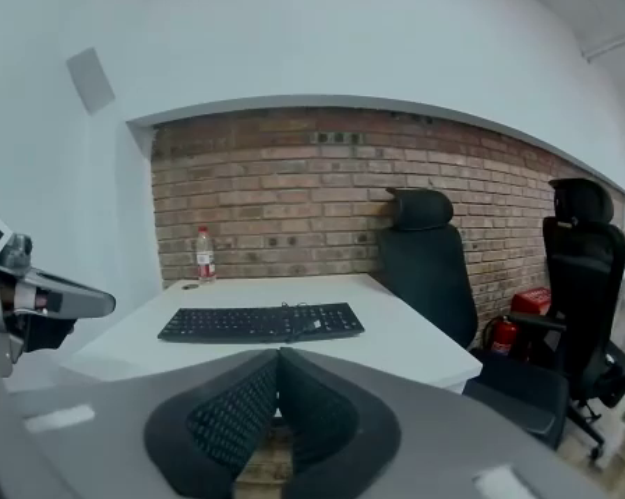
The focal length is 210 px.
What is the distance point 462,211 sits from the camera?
916 millimetres

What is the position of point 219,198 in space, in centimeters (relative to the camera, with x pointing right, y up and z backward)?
(-36.3, 20.3, -76.8)

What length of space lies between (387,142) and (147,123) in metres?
0.981

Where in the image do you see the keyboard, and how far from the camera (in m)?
[262, 322], 0.441 m

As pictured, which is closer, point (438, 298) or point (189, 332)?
point (189, 332)

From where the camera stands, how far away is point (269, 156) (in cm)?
77.0

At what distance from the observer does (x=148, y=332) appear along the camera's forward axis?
0.391 metres

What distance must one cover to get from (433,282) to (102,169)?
1.240m

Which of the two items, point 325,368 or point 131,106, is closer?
point 325,368

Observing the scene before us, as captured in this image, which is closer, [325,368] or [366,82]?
[325,368]

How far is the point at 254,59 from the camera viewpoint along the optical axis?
0.558m

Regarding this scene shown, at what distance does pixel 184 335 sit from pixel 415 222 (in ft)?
2.520

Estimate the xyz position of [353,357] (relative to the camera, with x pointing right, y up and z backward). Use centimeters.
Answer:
(7.8, -19.5, -36.0)

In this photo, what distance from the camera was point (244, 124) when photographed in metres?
0.736

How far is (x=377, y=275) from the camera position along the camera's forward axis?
900 mm

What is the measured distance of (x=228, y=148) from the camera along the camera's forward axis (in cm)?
74.2

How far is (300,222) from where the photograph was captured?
0.824 metres

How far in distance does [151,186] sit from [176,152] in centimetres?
18.0
